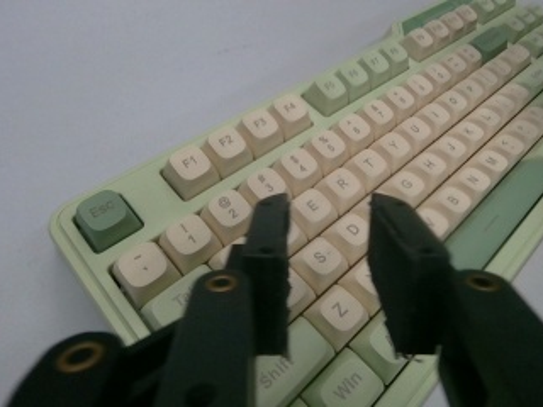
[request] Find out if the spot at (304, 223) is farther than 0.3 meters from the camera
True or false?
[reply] false
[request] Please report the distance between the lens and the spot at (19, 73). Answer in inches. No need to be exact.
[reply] The z-distance from the camera to the spot at (19, 73) is 10 inches.
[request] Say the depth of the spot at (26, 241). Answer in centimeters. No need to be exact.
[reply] The depth of the spot at (26, 241) is 17 centimeters.
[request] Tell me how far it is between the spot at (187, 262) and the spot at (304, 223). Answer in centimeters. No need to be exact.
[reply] The straight-line distance between the spot at (187, 262) and the spot at (304, 223) is 5 centimeters.
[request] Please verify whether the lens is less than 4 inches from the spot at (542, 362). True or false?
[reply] true
